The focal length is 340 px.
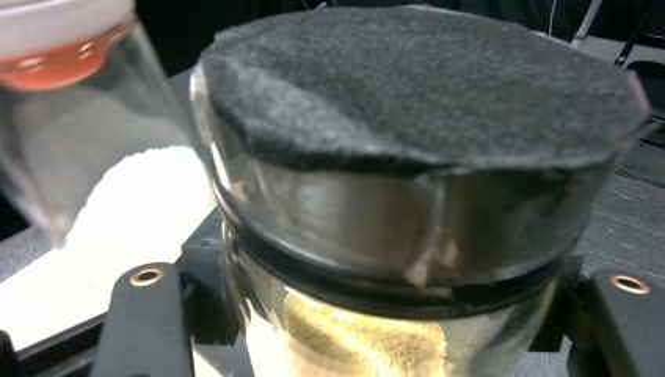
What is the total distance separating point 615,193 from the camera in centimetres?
137.9

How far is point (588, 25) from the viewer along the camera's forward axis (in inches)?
57.26

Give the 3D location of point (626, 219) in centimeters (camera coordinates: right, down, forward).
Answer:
(112.0, 11.8, 128.6)

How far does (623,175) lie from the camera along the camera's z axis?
1451 mm

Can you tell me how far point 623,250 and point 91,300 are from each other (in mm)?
1530

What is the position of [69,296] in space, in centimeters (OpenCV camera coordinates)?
(-29.7, 12.2, 38.3)

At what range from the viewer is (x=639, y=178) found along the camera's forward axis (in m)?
1.426

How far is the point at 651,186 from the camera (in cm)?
140.3

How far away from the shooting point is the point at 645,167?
1.433 metres

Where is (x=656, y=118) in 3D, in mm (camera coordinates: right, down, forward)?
(939, -201, 981)

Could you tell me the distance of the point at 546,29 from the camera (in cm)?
173.9

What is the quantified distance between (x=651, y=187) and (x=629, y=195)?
123 mm

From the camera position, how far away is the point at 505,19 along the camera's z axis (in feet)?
6.035

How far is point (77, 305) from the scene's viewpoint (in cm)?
37.5
